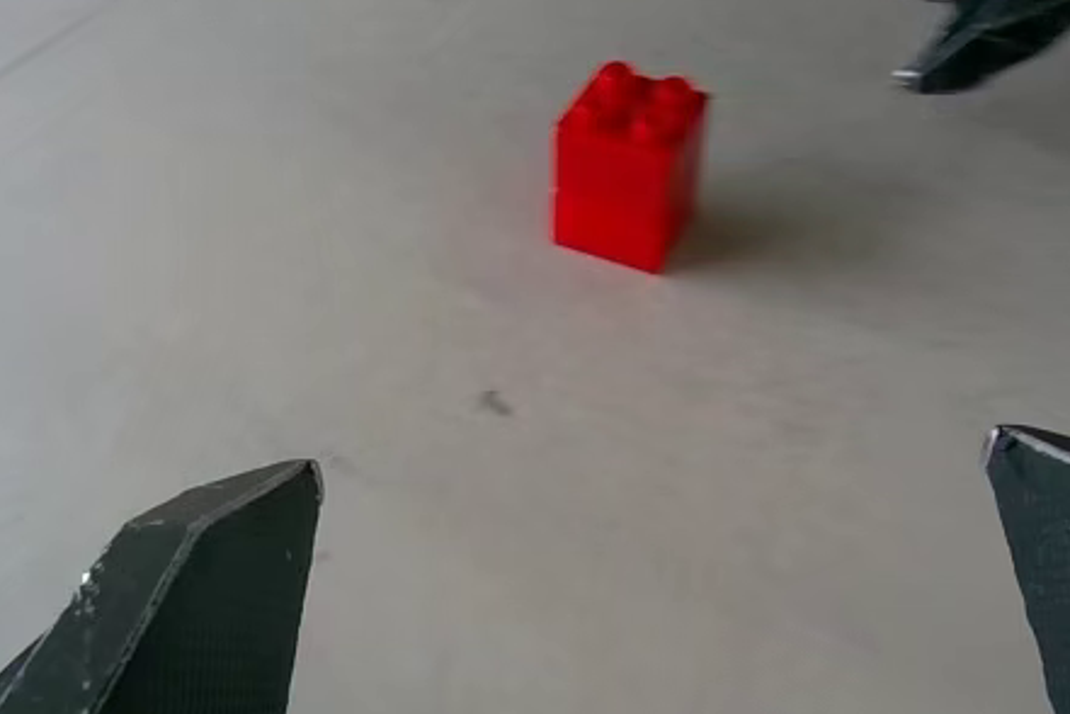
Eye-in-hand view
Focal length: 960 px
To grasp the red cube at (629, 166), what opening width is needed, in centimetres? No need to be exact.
4 centimetres.
